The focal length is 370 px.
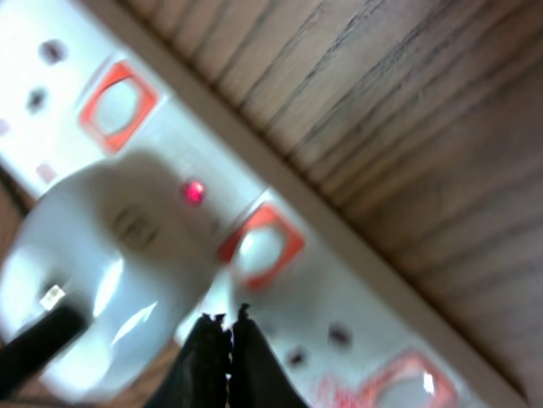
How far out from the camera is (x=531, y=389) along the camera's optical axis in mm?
115

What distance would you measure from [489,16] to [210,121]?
0.07m

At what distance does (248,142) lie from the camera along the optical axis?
105 millimetres

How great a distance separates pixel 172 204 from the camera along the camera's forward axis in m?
0.09

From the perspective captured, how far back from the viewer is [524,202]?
3.70 inches

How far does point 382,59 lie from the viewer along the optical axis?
9.1 centimetres

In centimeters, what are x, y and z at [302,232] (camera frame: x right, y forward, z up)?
(0.8, 9.8, -0.8)

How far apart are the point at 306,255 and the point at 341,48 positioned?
0.175 ft

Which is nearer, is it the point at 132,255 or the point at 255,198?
the point at 132,255

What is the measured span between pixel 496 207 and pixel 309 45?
0.203 ft

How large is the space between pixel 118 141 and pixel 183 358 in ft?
0.20

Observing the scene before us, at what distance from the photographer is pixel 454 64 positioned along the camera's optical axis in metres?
0.09

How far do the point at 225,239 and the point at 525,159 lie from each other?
0.244 ft

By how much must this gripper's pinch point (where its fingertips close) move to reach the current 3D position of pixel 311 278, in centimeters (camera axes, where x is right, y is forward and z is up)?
(2.1, 0.5, 1.5)

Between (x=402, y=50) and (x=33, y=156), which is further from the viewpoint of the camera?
(x=33, y=156)

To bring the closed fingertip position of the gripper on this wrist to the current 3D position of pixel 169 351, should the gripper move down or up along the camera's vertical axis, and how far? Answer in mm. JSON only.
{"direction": "down", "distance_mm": 40}

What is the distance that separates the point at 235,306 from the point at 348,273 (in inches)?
1.36

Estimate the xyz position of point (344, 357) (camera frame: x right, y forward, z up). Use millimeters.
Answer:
(20, 105, -43)

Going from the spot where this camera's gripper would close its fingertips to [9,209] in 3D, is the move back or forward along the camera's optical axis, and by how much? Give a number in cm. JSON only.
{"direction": "forward", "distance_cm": 8.6}

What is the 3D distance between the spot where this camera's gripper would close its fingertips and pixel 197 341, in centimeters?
2.0

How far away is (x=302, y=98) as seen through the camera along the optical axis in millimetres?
102

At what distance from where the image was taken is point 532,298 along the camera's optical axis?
0.10 metres

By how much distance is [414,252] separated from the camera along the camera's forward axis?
0.11 meters

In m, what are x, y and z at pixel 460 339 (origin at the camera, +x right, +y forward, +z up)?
(0.055, 0.112, -0.039)

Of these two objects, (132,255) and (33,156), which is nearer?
(132,255)
